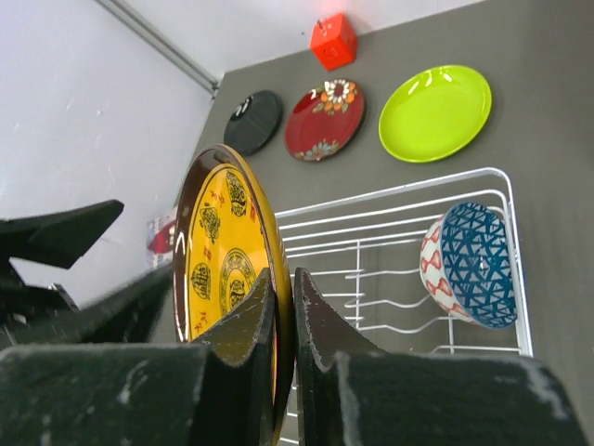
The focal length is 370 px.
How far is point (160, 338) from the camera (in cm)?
68.2
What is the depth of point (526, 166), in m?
0.414
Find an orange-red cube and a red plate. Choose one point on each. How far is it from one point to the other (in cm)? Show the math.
Orange-red cube: pixel (332, 44), depth ≈ 61.6 cm
Red plate: pixel (327, 118), depth ≈ 62.6 cm
Offset across the image ≈ 12.5 cm
Depth offset = 62.6 − 61.6 = 1.0 cm
Distance = √(offset across the image² + depth offset²) = √(12.5² + 1.0²) = 12.5 cm
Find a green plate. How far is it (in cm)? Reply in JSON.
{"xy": [438, 111], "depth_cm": 50.2}
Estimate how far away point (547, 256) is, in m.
0.372
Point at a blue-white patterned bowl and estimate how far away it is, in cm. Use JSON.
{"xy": [473, 242], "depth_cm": 37.9}
